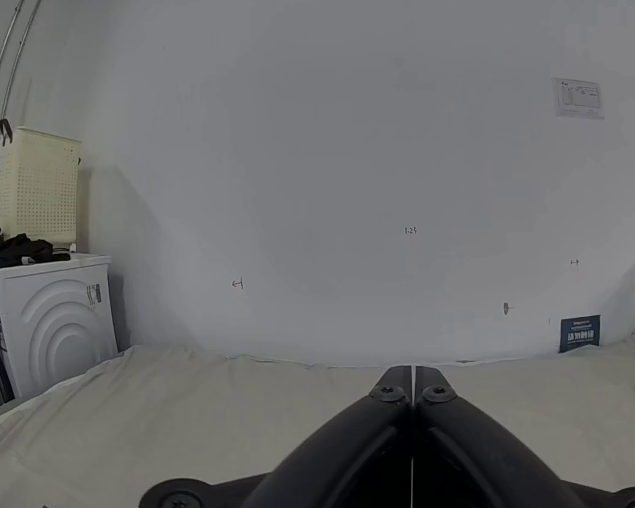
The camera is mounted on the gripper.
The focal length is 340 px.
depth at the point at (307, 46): 116 cm
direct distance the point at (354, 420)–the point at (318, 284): 113 cm
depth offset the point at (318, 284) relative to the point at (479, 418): 114 cm
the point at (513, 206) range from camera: 101 cm
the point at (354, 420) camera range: 8 cm
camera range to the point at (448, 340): 111 cm
